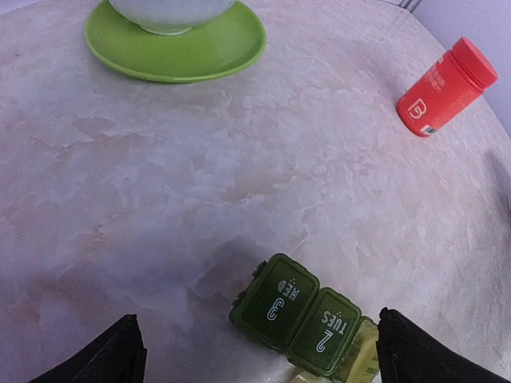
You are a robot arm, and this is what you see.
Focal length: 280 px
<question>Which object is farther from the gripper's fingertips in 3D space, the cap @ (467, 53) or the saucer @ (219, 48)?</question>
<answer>cap</answer>
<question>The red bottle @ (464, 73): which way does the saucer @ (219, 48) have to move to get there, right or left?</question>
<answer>right</answer>
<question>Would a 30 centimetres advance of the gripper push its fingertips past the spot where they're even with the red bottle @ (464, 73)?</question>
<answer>Yes.</answer>
